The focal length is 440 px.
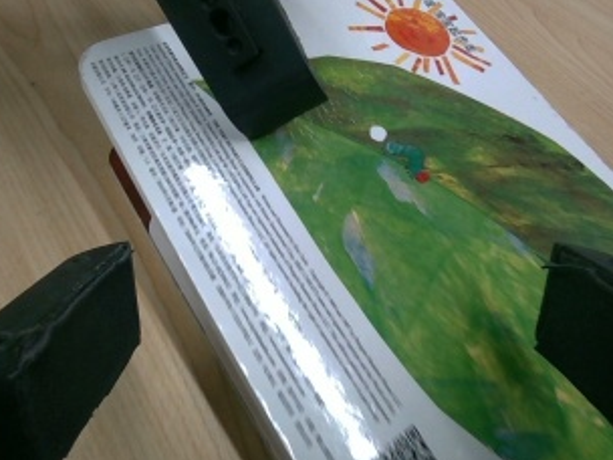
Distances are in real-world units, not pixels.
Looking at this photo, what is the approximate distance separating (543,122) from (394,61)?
2.03 inches

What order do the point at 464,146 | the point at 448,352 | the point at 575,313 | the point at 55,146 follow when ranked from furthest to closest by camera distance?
the point at 55,146
the point at 464,146
the point at 448,352
the point at 575,313

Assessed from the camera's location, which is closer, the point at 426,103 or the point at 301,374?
the point at 301,374

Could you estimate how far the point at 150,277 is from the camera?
129mm

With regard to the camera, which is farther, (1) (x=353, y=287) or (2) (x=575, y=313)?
(1) (x=353, y=287)

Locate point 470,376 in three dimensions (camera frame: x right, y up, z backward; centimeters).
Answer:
(3.7, -3.3, -10.0)

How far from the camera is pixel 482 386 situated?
10.0 centimetres

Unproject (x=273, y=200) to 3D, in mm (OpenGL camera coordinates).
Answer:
(-9, 7, -111)

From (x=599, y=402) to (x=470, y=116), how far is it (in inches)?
3.59

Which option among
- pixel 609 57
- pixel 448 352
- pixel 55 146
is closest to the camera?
pixel 448 352

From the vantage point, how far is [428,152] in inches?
5.01

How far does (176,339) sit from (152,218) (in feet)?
0.117

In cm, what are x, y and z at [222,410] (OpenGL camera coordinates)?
(-2.1, -4.6, -11.1)

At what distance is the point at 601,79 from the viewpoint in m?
0.213

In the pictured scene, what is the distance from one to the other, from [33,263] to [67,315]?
0.077m

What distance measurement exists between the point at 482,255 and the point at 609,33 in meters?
0.205

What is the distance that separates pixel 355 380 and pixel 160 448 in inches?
2.02

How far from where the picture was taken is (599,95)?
205mm

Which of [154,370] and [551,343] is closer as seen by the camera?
[551,343]

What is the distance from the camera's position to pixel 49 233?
0.133m

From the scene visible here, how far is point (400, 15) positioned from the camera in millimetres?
150

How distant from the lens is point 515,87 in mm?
146

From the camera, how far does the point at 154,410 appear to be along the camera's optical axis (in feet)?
0.358
